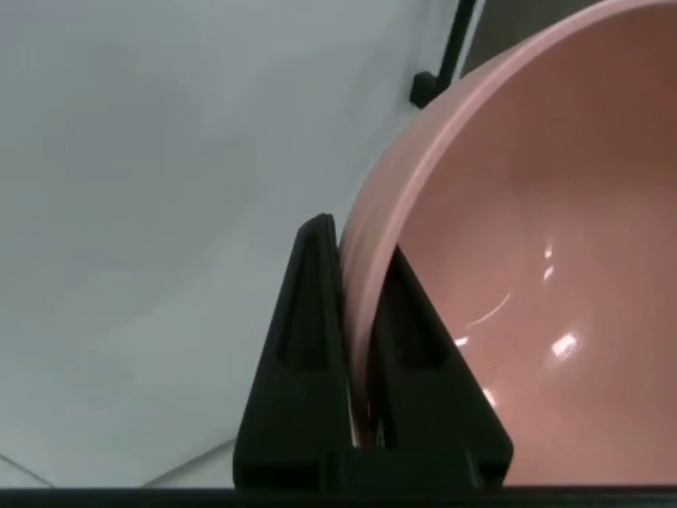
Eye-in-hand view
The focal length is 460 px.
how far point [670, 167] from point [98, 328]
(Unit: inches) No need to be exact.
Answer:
About 13 inches
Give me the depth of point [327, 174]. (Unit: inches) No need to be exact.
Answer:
About 13 inches
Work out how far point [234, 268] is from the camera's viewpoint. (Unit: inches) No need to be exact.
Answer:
About 14 inches
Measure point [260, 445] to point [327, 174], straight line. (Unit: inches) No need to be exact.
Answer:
About 11 inches
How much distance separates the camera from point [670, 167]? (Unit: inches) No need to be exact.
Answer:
About 6 inches
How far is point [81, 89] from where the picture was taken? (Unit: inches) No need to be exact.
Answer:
About 8 inches
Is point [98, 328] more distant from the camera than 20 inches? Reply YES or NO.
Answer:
NO
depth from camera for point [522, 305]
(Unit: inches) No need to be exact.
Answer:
About 6 inches
